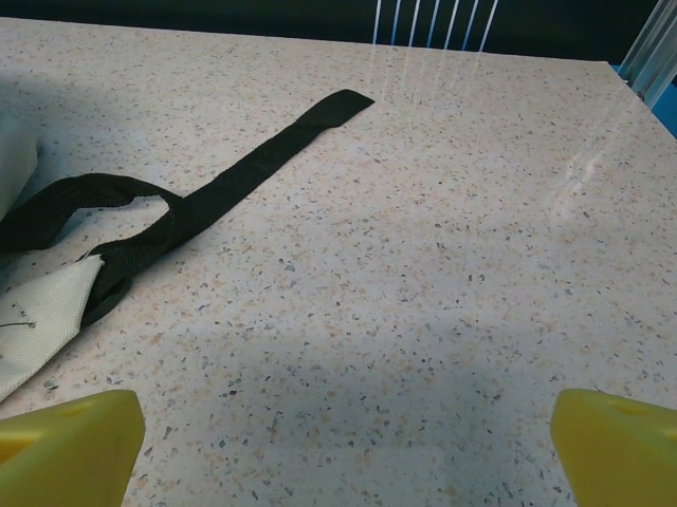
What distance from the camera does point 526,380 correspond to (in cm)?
18.3

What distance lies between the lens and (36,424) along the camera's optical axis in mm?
75

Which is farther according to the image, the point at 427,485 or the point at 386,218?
the point at 386,218

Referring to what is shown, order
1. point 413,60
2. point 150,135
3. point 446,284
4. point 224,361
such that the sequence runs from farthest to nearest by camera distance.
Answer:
1. point 413,60
2. point 150,135
3. point 446,284
4. point 224,361

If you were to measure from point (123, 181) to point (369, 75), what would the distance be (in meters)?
0.23

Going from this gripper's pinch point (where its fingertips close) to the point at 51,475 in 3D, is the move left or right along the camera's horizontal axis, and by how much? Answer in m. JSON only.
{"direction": "left", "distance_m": 0.049}

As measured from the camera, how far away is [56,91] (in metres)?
0.31

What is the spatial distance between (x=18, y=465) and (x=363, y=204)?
0.680 feet

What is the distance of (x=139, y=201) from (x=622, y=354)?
0.871ft

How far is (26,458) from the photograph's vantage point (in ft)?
0.21

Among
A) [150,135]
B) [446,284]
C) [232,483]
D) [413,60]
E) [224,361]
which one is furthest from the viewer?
[413,60]

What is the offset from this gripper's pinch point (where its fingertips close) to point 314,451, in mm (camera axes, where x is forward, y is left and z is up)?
(65, 11, -40)

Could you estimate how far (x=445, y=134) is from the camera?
304 mm

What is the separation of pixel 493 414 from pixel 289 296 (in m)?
0.10

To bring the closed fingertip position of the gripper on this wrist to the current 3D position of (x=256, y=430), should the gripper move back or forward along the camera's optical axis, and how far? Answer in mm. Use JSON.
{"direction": "forward", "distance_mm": 69}

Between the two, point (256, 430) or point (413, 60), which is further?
point (413, 60)

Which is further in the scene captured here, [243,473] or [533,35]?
[533,35]

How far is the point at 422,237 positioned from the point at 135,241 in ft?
0.50

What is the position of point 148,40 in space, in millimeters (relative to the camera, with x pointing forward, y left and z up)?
(369, 172, 196)

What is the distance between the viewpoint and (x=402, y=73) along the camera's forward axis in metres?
0.36

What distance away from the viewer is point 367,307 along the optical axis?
0.20 metres

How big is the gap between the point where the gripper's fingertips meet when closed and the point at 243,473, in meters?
0.08

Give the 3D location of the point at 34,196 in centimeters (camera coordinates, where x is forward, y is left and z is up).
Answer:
(22.0, 16.4, 3.3)

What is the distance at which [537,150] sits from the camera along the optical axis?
0.30 m

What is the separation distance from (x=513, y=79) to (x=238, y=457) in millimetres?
374

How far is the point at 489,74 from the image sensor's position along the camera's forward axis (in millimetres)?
372

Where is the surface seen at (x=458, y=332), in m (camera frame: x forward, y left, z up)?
(0.197, -0.056, -0.035)
